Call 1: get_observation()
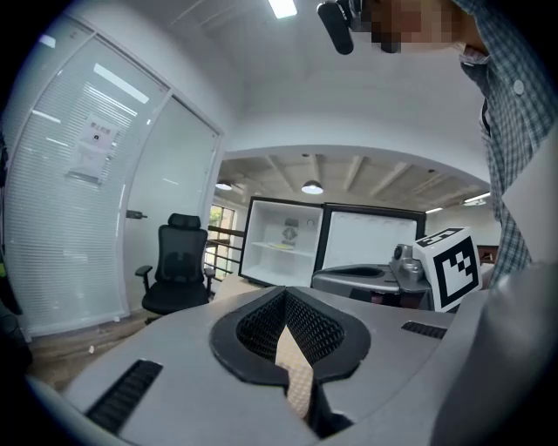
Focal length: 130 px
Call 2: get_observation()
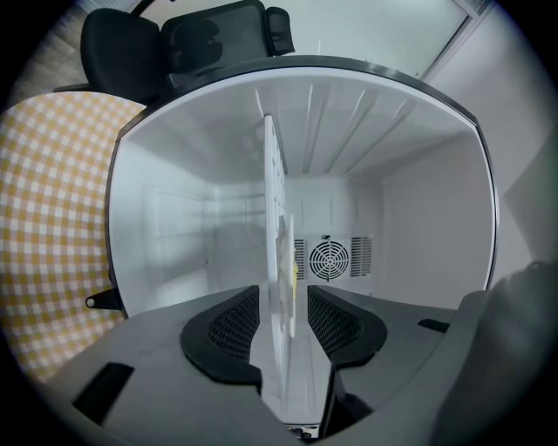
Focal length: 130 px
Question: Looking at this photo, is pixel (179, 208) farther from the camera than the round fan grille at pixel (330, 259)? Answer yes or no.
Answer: no

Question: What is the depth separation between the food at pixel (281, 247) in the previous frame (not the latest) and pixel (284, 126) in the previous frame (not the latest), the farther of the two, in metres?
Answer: Pixel (284, 126) in the previous frame (not the latest) sits 0.89 m further back.

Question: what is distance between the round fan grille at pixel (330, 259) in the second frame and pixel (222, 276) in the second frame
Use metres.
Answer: It's about 0.24 m.

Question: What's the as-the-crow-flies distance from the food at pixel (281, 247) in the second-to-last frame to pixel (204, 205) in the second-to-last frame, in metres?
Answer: About 1.47 m, straight-line.

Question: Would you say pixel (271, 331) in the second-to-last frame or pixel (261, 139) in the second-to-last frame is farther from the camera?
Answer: Looks like pixel (261, 139) in the second-to-last frame.

